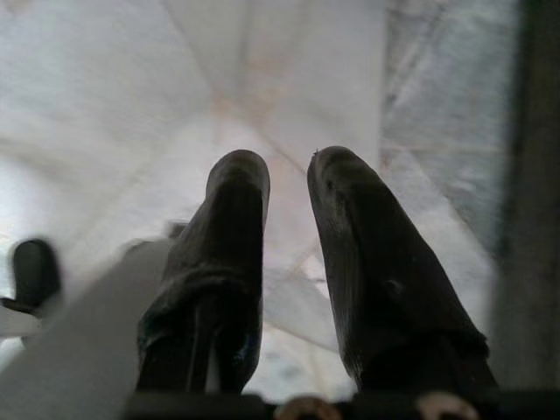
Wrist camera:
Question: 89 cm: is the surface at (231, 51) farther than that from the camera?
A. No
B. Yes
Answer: A

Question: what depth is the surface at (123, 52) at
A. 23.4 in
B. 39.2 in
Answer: A

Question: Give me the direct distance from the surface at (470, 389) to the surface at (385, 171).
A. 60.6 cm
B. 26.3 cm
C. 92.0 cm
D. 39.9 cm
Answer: A

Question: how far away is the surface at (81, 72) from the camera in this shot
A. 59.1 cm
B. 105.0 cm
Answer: A

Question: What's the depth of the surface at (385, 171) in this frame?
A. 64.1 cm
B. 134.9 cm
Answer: A

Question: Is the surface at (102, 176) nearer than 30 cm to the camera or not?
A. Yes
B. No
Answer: B

